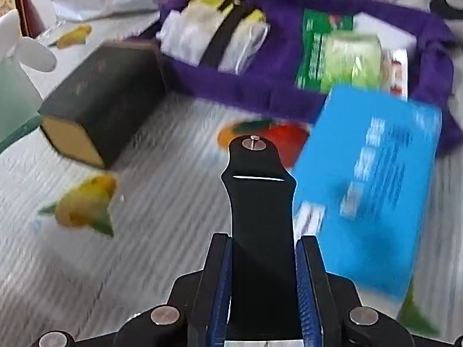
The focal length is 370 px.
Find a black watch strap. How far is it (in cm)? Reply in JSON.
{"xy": [259, 212], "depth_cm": 12.4}
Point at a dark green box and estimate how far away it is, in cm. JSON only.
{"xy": [104, 104], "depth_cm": 29.2}
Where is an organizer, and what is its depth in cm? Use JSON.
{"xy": [429, 26], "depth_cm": 37.7}
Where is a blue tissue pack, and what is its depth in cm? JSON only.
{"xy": [367, 176], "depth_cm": 21.2}
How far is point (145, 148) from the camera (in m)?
0.33
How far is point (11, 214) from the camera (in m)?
0.29
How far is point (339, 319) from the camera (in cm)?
7.7
